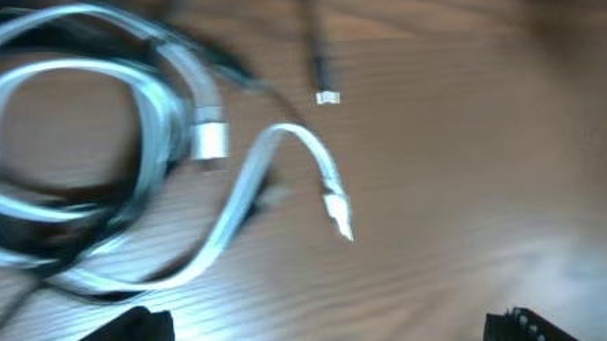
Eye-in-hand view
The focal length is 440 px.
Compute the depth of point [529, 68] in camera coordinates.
It's roughly 0.356 metres from the lens.

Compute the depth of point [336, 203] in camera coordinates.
It's roughly 0.274 metres from the lens.

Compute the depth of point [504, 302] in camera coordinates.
It's roughly 0.374 metres from the lens.

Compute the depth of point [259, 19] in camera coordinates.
It's roughly 0.236 metres from the lens.

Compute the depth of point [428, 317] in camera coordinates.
It's roughly 0.328 metres from the lens.

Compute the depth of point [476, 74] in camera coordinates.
It's roughly 0.324 metres from the lens.

